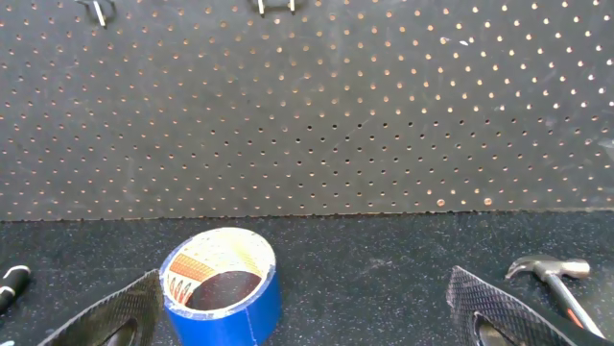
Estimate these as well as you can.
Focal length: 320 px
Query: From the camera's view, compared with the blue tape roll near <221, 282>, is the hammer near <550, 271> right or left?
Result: right
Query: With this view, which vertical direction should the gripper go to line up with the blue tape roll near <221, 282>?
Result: down
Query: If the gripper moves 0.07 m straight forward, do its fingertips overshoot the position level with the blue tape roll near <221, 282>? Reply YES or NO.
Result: NO
